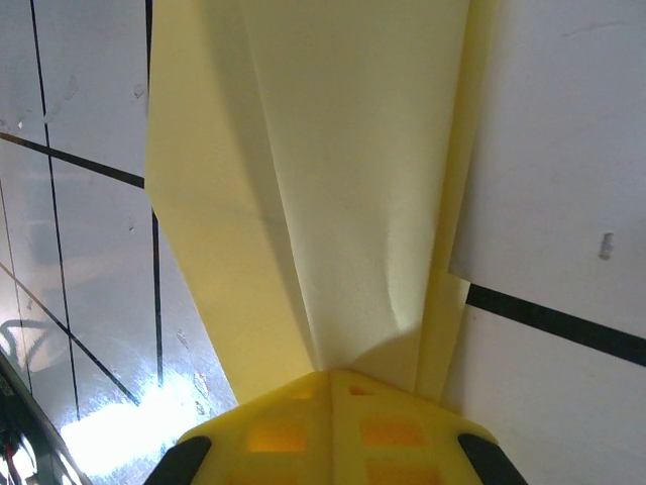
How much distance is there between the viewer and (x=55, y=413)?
0.899 ft

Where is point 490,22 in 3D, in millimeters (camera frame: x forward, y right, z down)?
(60, 25, -34)

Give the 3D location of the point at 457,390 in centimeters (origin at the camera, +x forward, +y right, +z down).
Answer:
(7.5, 2.5, 2.7)

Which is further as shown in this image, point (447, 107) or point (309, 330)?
point (309, 330)

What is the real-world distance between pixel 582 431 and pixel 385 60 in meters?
0.07

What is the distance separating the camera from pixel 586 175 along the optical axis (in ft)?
0.18

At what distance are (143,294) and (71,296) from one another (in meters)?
0.08

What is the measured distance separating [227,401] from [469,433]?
0.09 m

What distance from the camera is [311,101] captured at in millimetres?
79

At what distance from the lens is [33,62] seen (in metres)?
0.18

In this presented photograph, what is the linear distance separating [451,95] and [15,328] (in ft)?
1.20

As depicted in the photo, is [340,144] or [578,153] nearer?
[578,153]

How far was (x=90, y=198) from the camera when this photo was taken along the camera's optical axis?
0.554 ft

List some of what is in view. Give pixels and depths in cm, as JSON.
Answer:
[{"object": "gridded table", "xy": [565, 152], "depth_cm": 5.7}, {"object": "creased yellow paper", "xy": [303, 182], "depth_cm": 8.4}]

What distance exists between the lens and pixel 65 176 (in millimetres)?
184

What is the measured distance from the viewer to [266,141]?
0.09m

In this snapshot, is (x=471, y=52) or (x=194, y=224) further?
(x=194, y=224)

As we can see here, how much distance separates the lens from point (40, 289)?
242 mm
